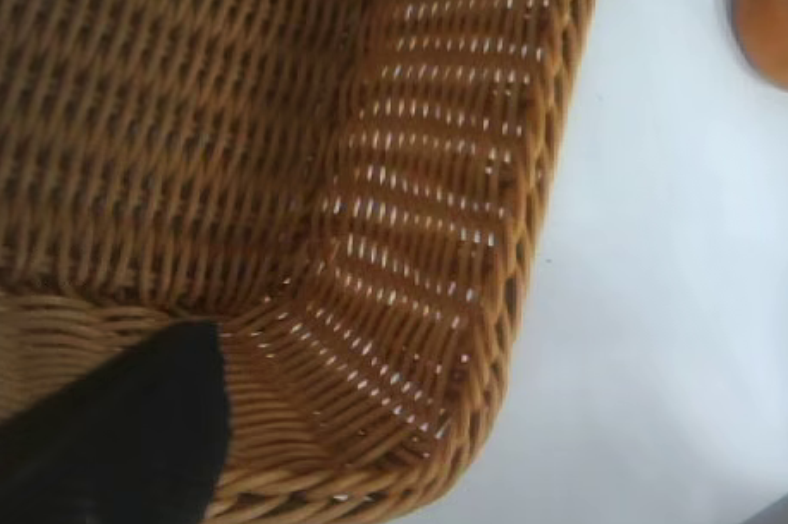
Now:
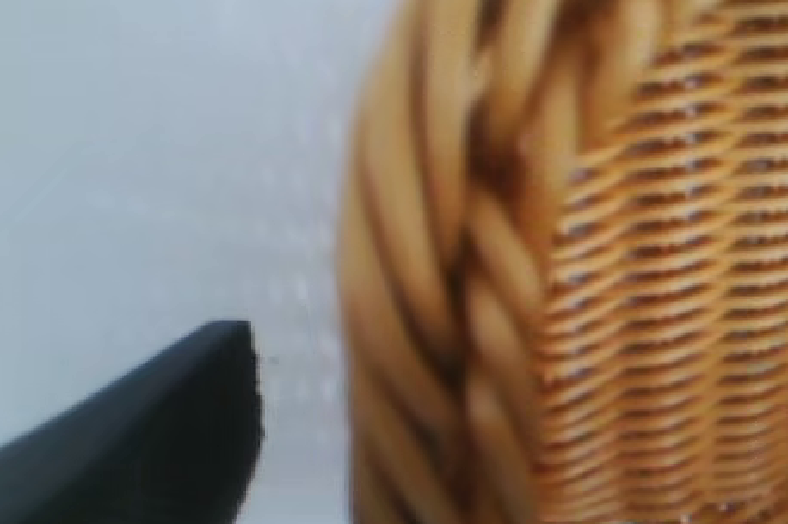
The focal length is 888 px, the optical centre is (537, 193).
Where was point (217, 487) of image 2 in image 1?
on the gripper
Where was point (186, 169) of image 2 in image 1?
out of view
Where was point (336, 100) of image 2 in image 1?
out of view
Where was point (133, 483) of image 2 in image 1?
on the gripper
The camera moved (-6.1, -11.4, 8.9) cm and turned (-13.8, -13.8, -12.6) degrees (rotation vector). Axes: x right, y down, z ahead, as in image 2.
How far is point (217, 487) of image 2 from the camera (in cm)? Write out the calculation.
Match in image 1: it moves with the camera, so can't triangulate
Estimated depth ≈ 10.9 cm
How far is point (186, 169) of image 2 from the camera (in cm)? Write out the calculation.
Match in image 1: out of view, so can't triangulate
Estimated depth ≈ 15.0 cm
